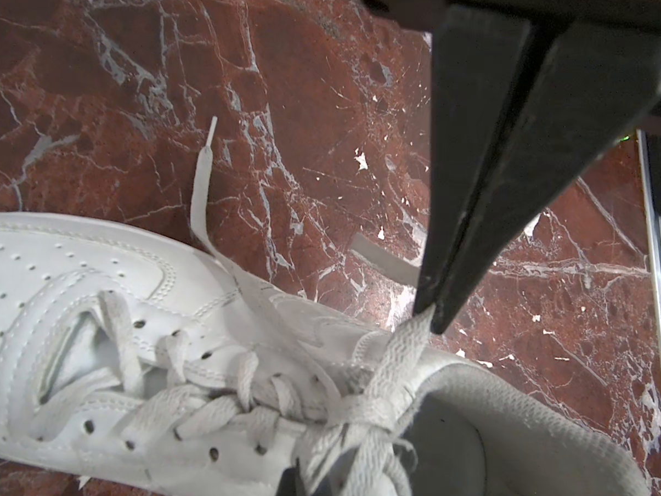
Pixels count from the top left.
<question>What's the distance to the point at (509, 89) from the camera position, in centimetres?</question>
<answer>about 8.4 cm</answer>
<question>What's the distance to the point at (65, 258) from the camera position, in centimetres?</question>
<answer>about 12.7 cm</answer>
<question>What's the distance to the point at (145, 332) from the camera position, in centimetres?</question>
<answer>about 11.9 cm</answer>
<question>What's the distance to the point at (110, 395) from the camera position, in centimetres?</question>
<answer>about 10.6 cm</answer>
<question>What's the distance to the point at (120, 257) from the camera position, in centimetres?</question>
<answer>about 13.7 cm</answer>
<question>What's the distance to the point at (222, 163) from the camera position, in centimetres?</question>
<answer>about 22.2 cm</answer>
<question>I want to know how far the point at (49, 49) is from the camera. Give it in centimetres.</question>
<answer>about 19.9 cm</answer>
